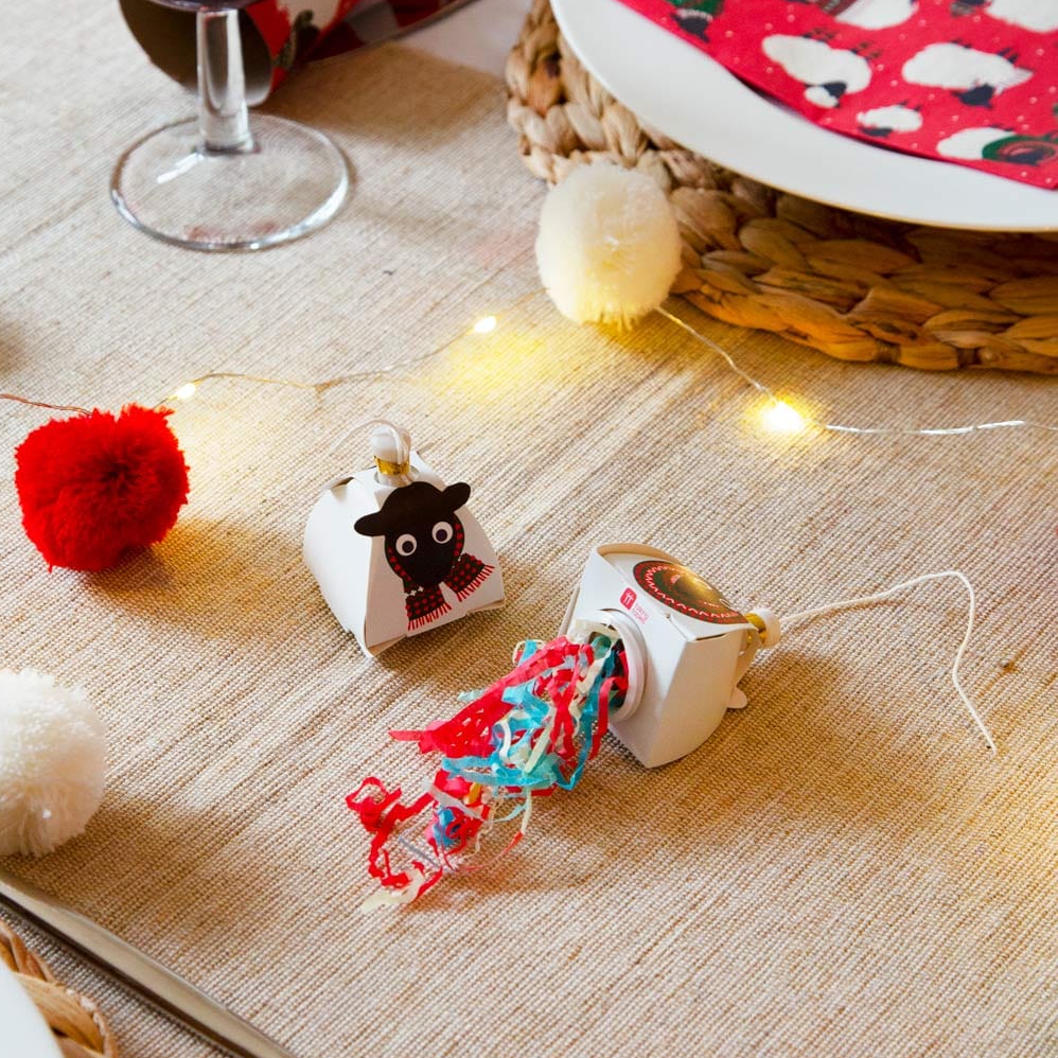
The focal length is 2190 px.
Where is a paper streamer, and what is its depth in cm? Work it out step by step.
Pixel: (492, 762)
Opposite edges: (365, 904), (619, 642)
Apparent size = sqrt((619 - 365)^2 + (904 - 642)^2) = 365 px
Real size ≈ 9.1 cm
Distance = focal length * real size / apparent size = 2190 * 9.1 / 365 = 54.6 cm
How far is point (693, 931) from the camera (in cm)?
52.8
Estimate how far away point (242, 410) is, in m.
0.66
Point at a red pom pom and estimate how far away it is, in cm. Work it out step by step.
Pixel: (100, 486)
Opposite edges: (23, 527), (177, 444)
Apparent size = sqrt((177 - 23)^2 + (527 - 444)^2) = 175 px
Real size ≈ 4.7 cm
Distance = focal length * real size / apparent size = 2190 * 4.7 / 175 = 58.8 cm
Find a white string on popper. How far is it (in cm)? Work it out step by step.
Pixel: (893, 593)
Opposite edges: (800, 610), (998, 750)
Apparent size = sqrt((998 - 800)^2 + (750 - 610)^2) = 242 px
Real size ≈ 6.6 cm
Distance = focal length * real size / apparent size = 2190 * 6.6 / 242 = 59.7 cm
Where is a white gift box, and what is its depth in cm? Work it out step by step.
Pixel: (668, 647)
Opposite edges: (624, 544), (706, 736)
Apparent size = sqrt((706 - 624)^2 + (736 - 544)^2) = 209 px
Real size ≈ 5.2 cm
Distance = focal length * real size / apparent size = 2190 * 5.2 / 209 = 54.5 cm
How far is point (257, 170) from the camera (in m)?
0.74
